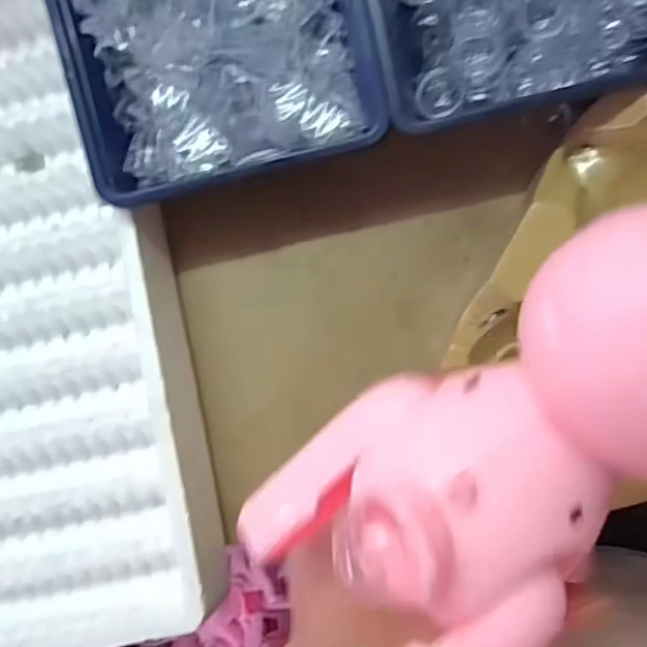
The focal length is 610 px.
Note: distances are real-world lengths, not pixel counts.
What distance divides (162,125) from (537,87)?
0.589 ft

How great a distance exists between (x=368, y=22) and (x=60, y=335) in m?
0.231

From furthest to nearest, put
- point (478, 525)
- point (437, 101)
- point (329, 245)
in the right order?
point (329, 245) > point (437, 101) > point (478, 525)

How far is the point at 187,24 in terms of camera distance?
30.3 centimetres

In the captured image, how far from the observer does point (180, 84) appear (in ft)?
1.004

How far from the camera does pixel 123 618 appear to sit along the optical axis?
315mm

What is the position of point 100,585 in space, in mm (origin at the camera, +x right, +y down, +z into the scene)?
(-116, 141, 344)

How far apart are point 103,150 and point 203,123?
0.162 feet

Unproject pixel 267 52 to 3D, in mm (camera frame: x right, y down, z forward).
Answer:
(-26, -136, 315)

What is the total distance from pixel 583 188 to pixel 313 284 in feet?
0.484

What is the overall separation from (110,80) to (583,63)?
0.227 meters

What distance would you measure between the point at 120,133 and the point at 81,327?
0.352 feet

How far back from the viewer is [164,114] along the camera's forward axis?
0.304 meters

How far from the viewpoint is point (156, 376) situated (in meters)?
0.311

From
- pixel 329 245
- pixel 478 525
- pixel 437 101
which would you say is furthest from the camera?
pixel 329 245

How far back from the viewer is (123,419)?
0.320 meters

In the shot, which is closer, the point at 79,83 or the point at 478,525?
the point at 478,525

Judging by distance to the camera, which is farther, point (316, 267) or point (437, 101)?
point (316, 267)

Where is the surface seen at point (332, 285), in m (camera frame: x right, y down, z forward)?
(0.007, -0.020, 0.332)

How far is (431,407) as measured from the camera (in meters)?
0.150

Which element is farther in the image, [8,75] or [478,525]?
[8,75]

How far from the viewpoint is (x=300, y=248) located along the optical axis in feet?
1.105

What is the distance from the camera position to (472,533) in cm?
13.1
